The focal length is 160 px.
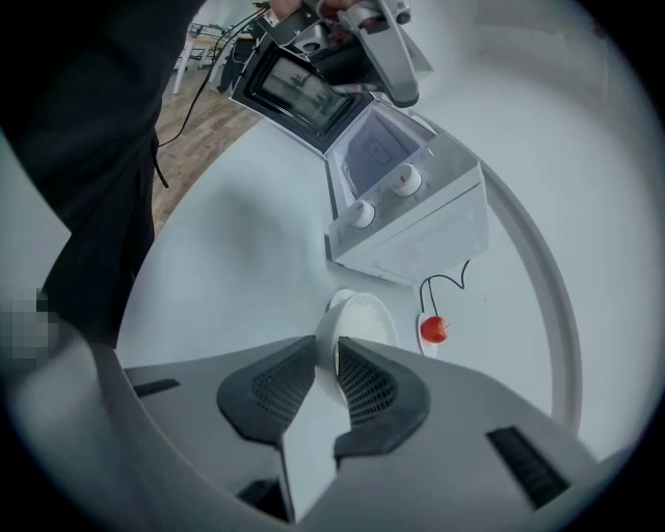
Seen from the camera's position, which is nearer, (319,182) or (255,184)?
(255,184)

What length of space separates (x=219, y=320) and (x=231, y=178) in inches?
8.81

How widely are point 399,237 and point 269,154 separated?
1.110 feet

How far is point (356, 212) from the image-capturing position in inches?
8.55

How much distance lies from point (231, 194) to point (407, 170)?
25.0 cm

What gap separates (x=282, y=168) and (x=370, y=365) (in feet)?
1.26

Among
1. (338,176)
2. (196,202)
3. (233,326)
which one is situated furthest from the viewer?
(338,176)

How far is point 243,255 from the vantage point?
0.19 metres

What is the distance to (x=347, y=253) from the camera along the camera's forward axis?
0.24m

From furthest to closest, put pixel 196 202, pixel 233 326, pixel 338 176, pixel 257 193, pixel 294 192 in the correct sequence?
1. pixel 338 176
2. pixel 294 192
3. pixel 257 193
4. pixel 196 202
5. pixel 233 326

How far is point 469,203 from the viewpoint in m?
0.15

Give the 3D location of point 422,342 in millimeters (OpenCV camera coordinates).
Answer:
(266, 231, 391)

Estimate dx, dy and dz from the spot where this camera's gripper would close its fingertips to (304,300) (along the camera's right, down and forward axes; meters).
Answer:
(-0.030, 0.001, 0.114)

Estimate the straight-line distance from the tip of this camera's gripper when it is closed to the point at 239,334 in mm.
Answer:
104

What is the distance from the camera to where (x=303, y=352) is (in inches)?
3.52

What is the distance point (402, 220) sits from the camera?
18.3 cm

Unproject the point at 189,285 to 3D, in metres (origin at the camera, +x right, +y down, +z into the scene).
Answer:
(-0.150, 0.024, 0.133)

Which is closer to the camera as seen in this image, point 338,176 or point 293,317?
point 293,317

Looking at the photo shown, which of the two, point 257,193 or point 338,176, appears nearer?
point 257,193

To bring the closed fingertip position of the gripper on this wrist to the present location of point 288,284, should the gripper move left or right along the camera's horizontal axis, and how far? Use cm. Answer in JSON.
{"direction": "left", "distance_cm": 5.2}

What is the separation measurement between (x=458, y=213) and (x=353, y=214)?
0.15 metres

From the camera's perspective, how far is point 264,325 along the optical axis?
16.9 cm

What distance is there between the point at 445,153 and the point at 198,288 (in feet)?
1.04

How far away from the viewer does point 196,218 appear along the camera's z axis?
0.531 feet

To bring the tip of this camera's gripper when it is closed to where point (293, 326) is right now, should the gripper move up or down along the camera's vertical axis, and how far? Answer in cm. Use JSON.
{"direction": "down", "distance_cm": 2.9}

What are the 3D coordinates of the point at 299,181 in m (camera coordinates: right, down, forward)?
(-0.072, -0.191, 0.338)

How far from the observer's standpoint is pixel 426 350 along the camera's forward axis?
38.4cm
